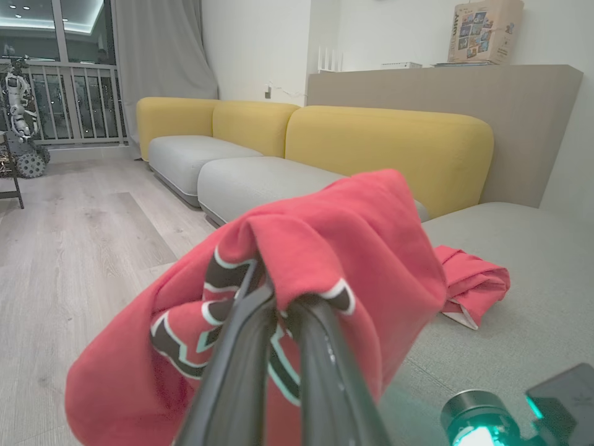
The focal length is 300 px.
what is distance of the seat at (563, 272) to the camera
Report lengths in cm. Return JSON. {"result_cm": 67.4}
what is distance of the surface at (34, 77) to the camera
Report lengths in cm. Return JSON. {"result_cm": 280.4}
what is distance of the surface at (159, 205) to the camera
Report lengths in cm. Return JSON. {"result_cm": 196.1}
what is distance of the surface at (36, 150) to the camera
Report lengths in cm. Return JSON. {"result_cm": 252.2}
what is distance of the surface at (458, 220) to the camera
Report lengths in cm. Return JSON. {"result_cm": 97.9}
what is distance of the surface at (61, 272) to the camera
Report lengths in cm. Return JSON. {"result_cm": 118.7}
